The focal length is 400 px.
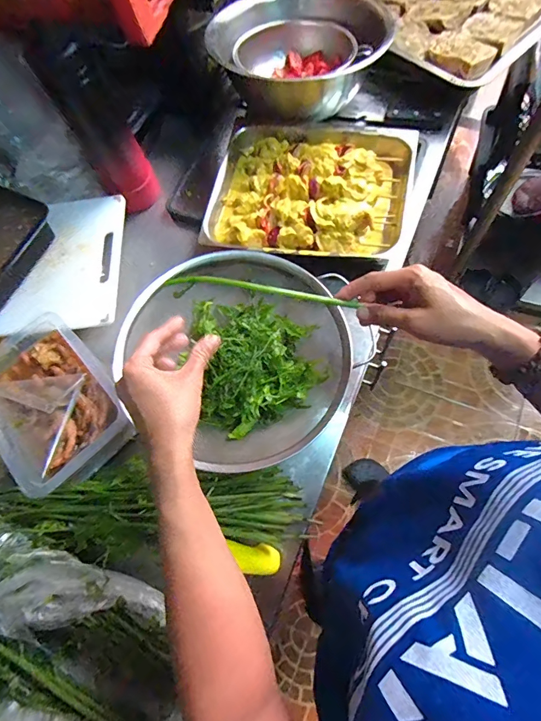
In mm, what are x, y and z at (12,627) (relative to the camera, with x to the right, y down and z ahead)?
(-257, 265, 402)

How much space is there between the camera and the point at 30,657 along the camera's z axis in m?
0.398

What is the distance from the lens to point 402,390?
4.323 feet

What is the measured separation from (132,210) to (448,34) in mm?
577

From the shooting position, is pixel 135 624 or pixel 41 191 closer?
pixel 135 624

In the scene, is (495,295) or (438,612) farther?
(495,295)

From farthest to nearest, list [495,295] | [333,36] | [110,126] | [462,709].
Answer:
[495,295] → [333,36] → [110,126] → [462,709]

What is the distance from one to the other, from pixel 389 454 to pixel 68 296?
101.5 centimetres

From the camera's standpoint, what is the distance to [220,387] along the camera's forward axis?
1.548 feet

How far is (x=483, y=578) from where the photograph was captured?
0.210 metres

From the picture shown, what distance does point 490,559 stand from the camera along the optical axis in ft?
0.703

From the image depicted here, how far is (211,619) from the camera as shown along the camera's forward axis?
0.953 ft

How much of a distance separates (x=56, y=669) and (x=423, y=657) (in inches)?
15.07

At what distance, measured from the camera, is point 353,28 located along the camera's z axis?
0.638 m

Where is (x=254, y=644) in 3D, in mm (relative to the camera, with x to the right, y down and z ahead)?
(-12, 210, 299)

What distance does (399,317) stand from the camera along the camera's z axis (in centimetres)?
35.1

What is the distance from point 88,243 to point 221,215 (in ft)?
0.641

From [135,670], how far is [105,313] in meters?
0.401

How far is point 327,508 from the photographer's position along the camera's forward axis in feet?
4.077

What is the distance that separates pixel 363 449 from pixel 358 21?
104.9 cm

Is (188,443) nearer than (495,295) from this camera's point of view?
Yes

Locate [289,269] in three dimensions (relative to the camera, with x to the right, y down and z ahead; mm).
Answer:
(24, -115, 515)

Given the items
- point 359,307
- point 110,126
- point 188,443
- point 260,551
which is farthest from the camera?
point 110,126
